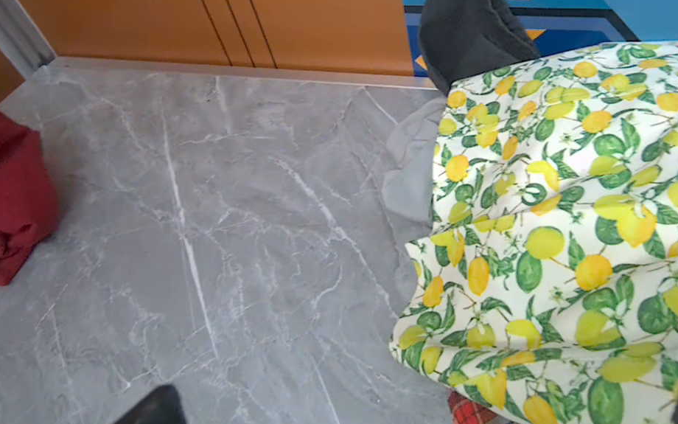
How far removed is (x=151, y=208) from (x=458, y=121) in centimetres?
33.1

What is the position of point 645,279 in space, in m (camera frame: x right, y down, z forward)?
(0.168, 0.035, 0.255)

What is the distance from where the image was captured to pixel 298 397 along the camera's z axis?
0.41 m

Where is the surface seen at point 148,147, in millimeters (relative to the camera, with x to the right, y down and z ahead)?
(-216, -77, 628)

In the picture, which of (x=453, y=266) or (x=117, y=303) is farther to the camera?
(x=117, y=303)

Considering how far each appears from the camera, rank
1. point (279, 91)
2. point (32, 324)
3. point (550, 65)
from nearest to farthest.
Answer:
point (550, 65) < point (32, 324) < point (279, 91)

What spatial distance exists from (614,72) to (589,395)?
0.843 ft

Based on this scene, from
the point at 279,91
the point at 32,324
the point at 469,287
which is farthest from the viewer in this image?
the point at 279,91

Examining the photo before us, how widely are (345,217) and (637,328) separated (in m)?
0.29

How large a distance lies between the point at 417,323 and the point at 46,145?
21.02 inches

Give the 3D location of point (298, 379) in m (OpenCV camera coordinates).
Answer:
(-0.026, 0.115, 0.414)

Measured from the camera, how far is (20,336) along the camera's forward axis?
51.6 centimetres

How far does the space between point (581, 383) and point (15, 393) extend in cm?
44.7

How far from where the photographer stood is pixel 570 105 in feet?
1.18

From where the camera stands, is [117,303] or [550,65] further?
[117,303]

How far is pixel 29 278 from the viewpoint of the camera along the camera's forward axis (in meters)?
0.56

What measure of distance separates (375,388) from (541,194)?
0.596ft

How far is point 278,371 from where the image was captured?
0.42 metres

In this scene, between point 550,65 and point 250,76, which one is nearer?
point 550,65

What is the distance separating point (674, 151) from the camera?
0.28m

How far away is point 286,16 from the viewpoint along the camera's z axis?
629 mm

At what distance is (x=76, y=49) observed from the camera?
32.88 inches

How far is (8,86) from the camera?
2.784ft
